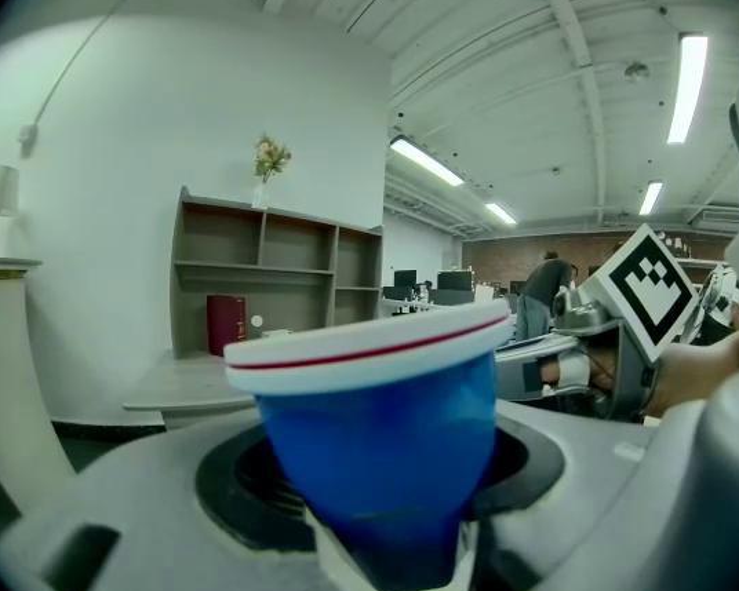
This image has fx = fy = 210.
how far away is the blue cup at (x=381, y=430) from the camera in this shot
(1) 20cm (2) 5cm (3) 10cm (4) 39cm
2
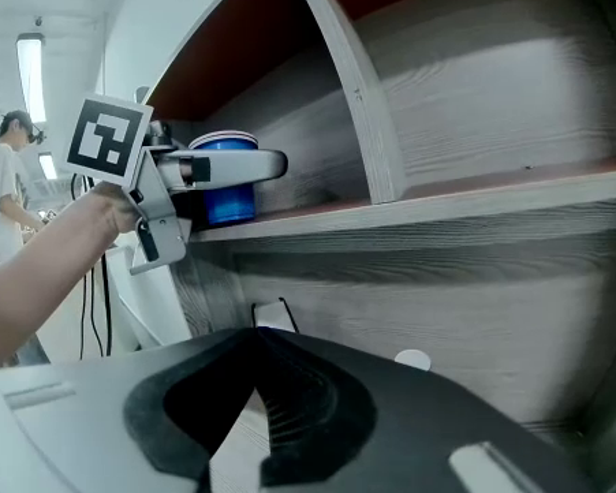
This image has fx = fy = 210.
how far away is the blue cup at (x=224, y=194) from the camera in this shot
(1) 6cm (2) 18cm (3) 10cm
2
